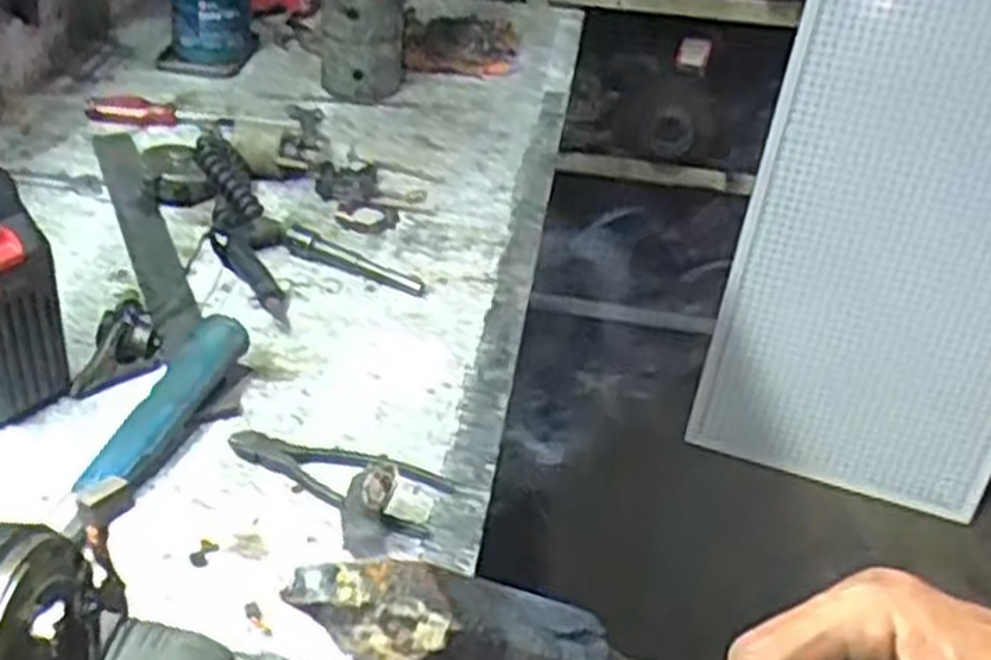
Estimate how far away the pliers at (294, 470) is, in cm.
69.4
